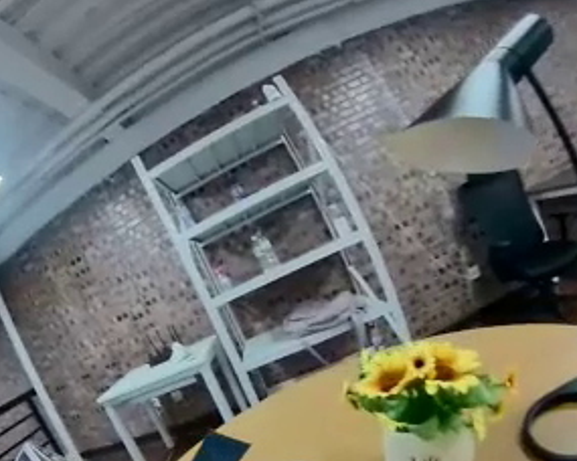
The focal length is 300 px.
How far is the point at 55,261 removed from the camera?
2.31 meters

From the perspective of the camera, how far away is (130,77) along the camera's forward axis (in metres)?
1.94

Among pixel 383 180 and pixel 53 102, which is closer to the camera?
pixel 53 102

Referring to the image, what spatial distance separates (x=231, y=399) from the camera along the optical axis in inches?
85.45

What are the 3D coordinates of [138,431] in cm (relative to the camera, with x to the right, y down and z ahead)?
(-131.8, 189.7, 221.3)

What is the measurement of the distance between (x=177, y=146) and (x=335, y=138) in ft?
3.98

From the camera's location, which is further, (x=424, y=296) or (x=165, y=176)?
(x=424, y=296)

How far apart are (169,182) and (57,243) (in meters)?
1.39

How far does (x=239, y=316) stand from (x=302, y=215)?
2.952ft

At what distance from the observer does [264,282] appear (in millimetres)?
1726

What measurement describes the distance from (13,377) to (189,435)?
224.5 cm

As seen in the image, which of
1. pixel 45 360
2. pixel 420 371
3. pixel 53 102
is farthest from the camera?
pixel 45 360

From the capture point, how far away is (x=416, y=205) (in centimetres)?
246.2

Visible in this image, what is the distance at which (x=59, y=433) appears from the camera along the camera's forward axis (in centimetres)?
199.3

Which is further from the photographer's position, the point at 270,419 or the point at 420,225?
the point at 420,225

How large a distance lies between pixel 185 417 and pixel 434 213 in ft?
8.59

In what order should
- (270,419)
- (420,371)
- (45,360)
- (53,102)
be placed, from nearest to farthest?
(420,371) < (270,419) < (53,102) < (45,360)

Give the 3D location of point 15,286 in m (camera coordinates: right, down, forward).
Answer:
(-2.746, 0.411, 2.266)

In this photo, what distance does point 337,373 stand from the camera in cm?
80.7

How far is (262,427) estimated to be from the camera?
62.9cm

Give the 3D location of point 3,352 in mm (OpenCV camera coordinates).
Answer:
(-3090, 1208, 2170)

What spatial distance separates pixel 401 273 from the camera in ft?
7.89

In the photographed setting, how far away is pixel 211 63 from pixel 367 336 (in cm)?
225.8
